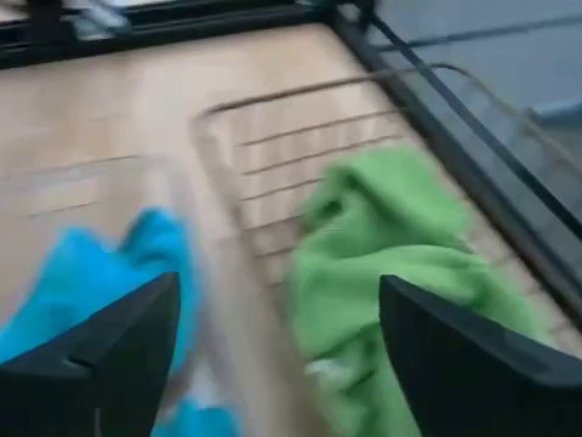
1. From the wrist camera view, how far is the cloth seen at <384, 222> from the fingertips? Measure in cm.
~19.9 centimeters
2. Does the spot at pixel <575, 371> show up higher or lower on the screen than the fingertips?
lower
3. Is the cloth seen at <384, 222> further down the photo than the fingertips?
no
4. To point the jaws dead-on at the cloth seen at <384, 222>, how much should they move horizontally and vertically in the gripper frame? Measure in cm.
right: 9.0 centimeters, then down: 4.6 centimeters
